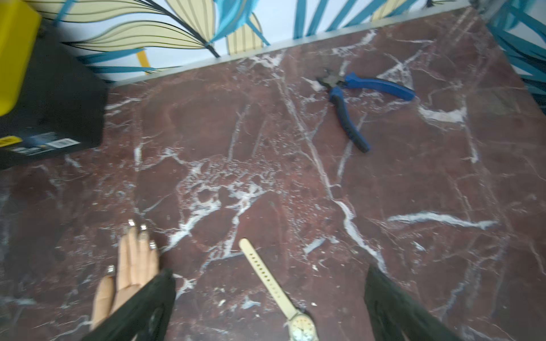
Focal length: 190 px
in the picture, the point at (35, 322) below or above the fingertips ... below
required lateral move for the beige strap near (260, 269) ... left
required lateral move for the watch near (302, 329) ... right
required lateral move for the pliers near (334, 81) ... right
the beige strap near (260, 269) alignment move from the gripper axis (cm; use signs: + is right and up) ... -1.3, -15.0
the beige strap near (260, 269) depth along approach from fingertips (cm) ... 11.8
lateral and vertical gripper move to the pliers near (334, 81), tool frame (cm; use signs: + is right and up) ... 10.7, 6.6
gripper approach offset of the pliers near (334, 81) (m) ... 0.285
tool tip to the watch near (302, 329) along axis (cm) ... 6.8
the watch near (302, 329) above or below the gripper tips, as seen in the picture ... below
